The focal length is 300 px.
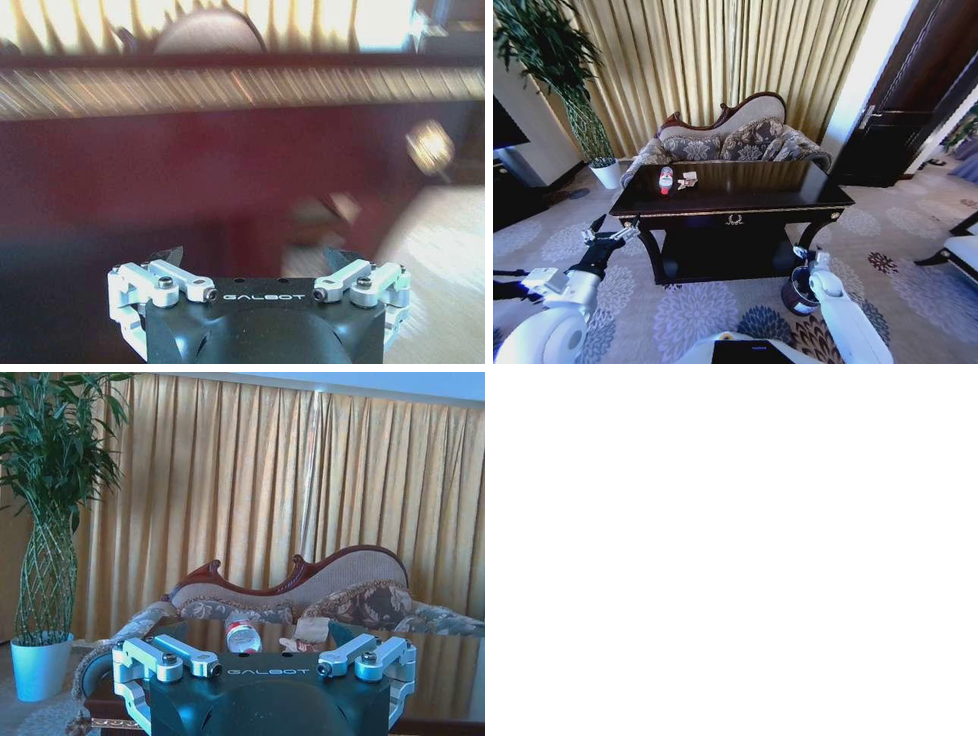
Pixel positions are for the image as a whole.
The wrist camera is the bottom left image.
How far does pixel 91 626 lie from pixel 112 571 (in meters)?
0.509

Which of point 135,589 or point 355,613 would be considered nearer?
point 355,613

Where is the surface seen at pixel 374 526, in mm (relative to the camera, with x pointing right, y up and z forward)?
(1166, 276, 2649)

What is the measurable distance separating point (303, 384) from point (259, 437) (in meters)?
0.540

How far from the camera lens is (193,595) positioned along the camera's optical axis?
6.235 feet

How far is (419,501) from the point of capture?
2.652 metres

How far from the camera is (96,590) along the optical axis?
248.6 cm

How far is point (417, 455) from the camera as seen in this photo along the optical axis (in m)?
2.629

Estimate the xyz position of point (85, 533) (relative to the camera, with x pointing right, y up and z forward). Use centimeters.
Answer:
(-132.5, 20.9, 247.8)

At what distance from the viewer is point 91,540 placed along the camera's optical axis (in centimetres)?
247.2

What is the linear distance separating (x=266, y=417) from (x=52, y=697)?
8.367 ft

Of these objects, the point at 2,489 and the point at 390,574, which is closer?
the point at 390,574

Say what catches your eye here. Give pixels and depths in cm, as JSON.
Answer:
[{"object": "bottle", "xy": [242, 636], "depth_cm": 62.1}]

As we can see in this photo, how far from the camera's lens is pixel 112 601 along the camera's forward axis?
2.496m

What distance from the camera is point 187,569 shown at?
8.427ft

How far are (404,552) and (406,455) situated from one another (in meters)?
0.860

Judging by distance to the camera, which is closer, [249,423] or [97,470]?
[97,470]

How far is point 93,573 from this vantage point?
2.467 metres
